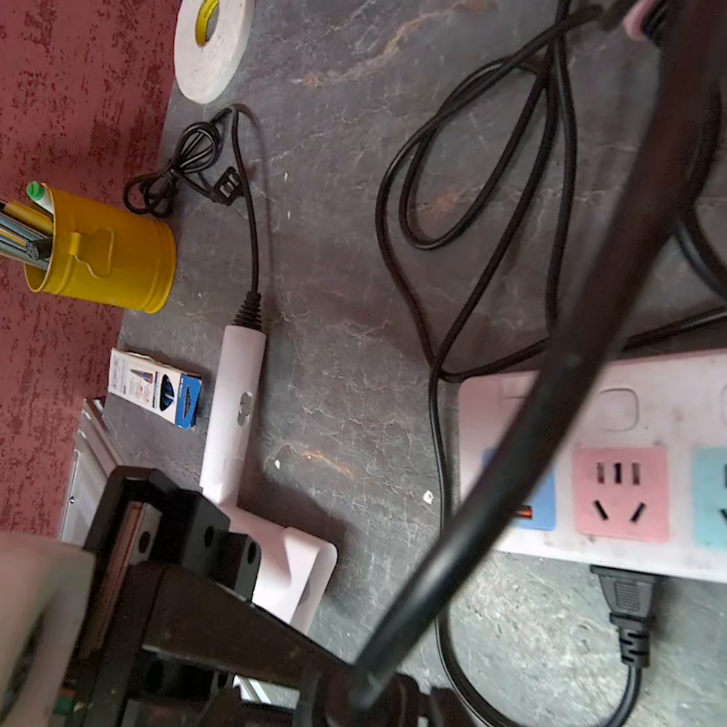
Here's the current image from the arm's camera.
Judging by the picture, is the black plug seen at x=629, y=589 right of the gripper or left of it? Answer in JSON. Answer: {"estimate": "right"}
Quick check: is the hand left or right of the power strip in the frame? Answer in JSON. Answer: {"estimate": "left"}
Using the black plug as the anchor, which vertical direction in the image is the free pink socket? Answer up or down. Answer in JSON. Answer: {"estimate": "up"}
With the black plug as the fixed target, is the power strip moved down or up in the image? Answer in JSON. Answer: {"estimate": "down"}
